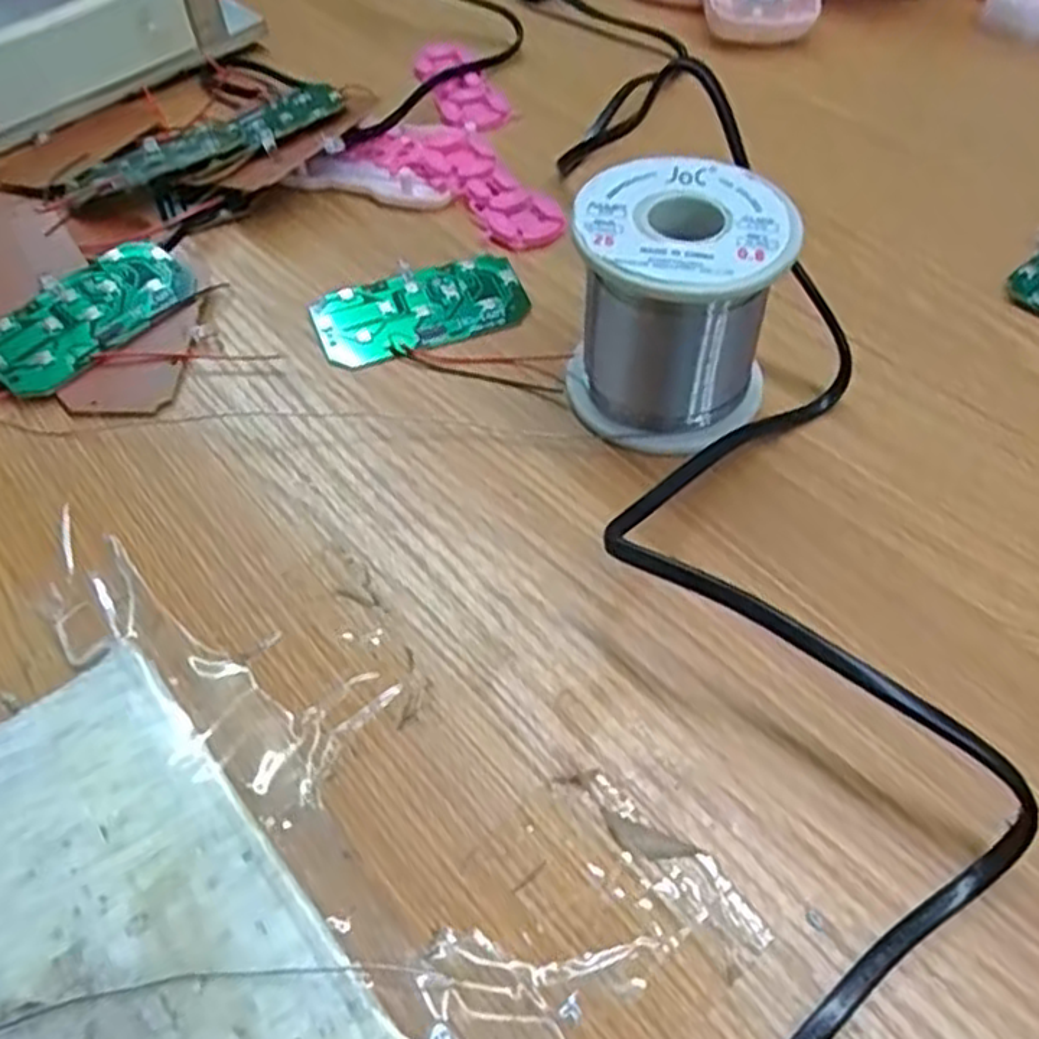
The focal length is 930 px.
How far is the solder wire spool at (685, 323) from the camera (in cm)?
28.0
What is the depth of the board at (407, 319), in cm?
32.9
